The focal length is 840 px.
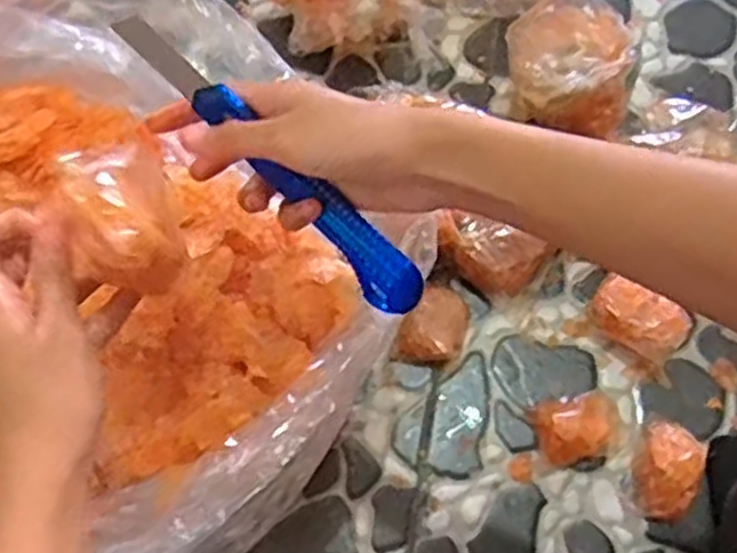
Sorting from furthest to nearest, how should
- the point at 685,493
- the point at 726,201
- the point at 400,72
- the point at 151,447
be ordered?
the point at 400,72 → the point at 685,493 → the point at 151,447 → the point at 726,201

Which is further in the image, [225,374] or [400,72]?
[400,72]

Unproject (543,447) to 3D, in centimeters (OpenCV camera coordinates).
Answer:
(14.1, 13.8, 67.1)

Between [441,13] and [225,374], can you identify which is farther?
[441,13]

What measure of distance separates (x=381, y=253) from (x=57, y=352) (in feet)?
0.51

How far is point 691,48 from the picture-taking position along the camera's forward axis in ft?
2.70

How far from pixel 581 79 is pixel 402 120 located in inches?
15.18

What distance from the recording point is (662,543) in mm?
648

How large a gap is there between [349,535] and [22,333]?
0.40 m

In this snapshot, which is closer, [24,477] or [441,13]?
[24,477]

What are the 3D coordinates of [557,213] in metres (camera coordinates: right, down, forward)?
(0.074, -0.025, 0.327)

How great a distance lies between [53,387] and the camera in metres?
0.32

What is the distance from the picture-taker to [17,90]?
1.918ft

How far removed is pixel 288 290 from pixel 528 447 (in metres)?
0.29

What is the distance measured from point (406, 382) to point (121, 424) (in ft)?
0.99

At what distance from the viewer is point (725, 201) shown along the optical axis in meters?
0.29

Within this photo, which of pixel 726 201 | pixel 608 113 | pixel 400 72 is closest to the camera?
pixel 726 201

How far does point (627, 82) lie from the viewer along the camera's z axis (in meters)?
0.71

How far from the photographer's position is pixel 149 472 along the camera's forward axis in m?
0.46

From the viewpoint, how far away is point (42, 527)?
295 millimetres

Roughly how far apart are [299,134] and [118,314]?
0.392 ft

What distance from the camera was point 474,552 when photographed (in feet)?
2.15

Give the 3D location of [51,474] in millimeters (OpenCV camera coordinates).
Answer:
(-114, 72, 306)
